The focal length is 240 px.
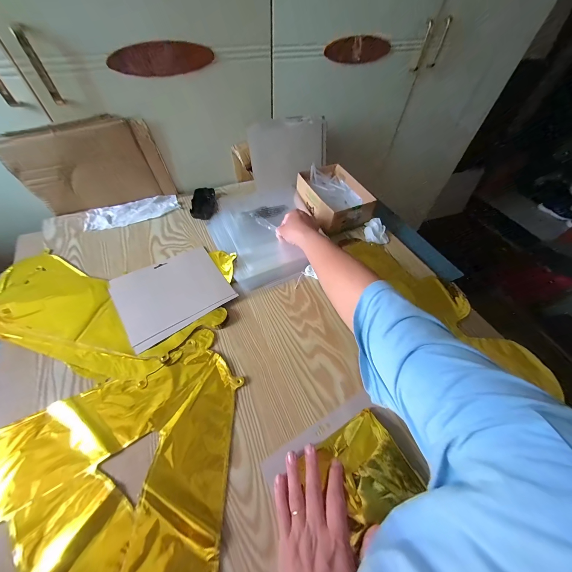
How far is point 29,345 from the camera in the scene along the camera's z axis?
0.410m

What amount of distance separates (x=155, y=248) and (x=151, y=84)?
1.214 feet

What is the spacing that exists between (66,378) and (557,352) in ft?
2.930

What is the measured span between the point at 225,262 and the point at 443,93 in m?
0.833

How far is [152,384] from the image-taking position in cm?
38.0

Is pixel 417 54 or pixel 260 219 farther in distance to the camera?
pixel 417 54

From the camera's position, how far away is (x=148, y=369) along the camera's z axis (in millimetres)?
391

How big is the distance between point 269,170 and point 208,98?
218 mm

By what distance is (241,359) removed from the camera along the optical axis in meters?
0.409

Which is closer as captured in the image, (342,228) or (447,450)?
(447,450)

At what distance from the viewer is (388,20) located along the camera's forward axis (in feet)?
2.328

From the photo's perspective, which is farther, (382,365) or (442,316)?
(442,316)

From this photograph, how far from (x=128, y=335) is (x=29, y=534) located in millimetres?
246

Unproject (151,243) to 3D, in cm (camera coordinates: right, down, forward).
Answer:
(-31.0, -9.9, 56.2)

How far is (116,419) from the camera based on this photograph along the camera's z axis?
34.7 centimetres

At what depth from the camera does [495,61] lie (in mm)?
605

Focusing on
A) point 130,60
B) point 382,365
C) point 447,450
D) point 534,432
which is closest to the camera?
point 534,432

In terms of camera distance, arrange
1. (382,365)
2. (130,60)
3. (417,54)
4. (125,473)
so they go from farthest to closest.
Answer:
(417,54) → (130,60) → (125,473) → (382,365)

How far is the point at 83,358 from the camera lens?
394mm

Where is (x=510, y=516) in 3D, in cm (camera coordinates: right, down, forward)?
(13.4, 13.7, 14.5)

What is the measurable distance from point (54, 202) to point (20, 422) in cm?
48.5

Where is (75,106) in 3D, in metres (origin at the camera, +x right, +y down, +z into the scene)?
(-0.403, -0.343, 0.465)

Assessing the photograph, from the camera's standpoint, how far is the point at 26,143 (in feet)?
1.590
